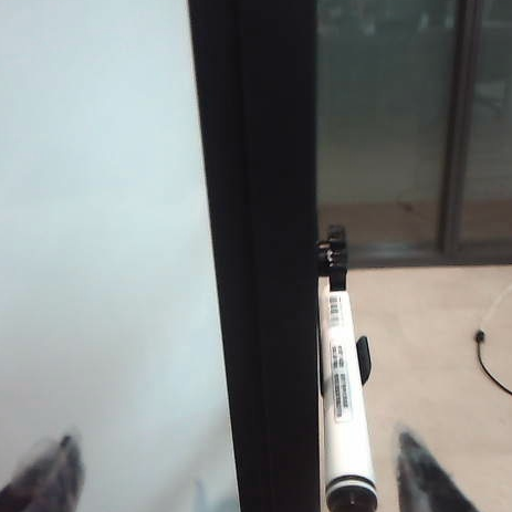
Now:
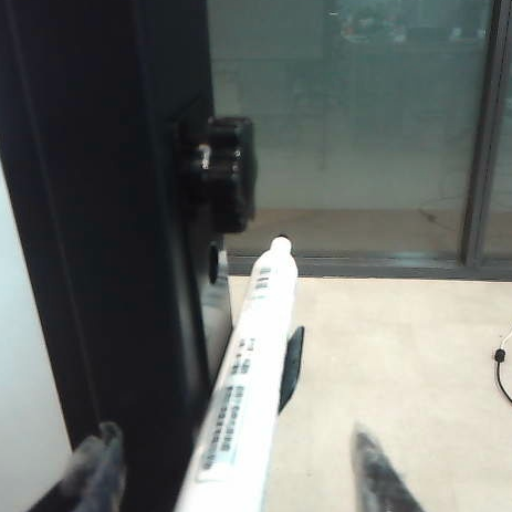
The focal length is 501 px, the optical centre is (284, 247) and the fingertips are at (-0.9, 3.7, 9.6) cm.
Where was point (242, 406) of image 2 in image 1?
[347, 384]
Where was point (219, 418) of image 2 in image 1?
[336, 391]
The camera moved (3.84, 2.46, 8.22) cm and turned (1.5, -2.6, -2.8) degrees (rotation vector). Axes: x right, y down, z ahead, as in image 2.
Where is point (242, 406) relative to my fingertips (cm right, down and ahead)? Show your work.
In image 1: (347, 384)
Lens distortion: small
With the camera's turn undone = (347, 384) rotated by (-1.5, 2.6, 2.8) degrees = (364, 403)
Shift in x = 364 - 242 = 122 px
Pixels from centre = 364 - 284 = 80 px
Depth = (focal length * move right - pixels from centre * move ahead) / shift = (501 * 3.84 - 80 * 8.22) / 122 = (1923.84 - 657.6) / 122 = 1266.24 / 122 = 10.4 cm
Right of the camera = (x - centre x) * depth / focal length = (242 - 284) * 10.4 / 501 = -0.9 cm
Down from the camera = (y - centre y) * depth / focal length = (406 - 247) * 10.4 / 501 = 3.3 cm
Offset = (right, down, depth) - fingertips = (-0.9, 3.3, 10.4) - (-0.9, 3.7, 9.6) = (0.0, -0.4, 0.8) cm
Between the fingers? maybe
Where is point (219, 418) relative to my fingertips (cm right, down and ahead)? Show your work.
In image 1: (336, 391)
Lens distortion: small
With the camera's turn undone = (336, 391) rotated by (-1.5, 2.6, 2.8) degrees = (352, 409)
Shift in x = 352 - 219 = 133 px
Pixels from centre = 352 - 284 = 68 px
Depth = (focal length * move right - pixels from centre * move ahead) / shift = (501 * 3.84 - 68 * 8.22) / 133 = (1923.84 - 558.96) / 133 = 1364.88 / 133 = 10.3 cm
Right of the camera = (x - centre x) * depth / focal length = (219 - 284) * 10.3 / 501 = -1.3 cm
Down from the camera = (y - centre y) * depth / focal length = (418 - 247) * 10.3 / 501 = 3.5 cm
Offset = (right, down, depth) - fingertips = (-1.3, 3.5, 10.3) - (-0.9, 3.7, 9.6) = (-0.4, -0.2, 0.7) cm
Between the fingers? maybe
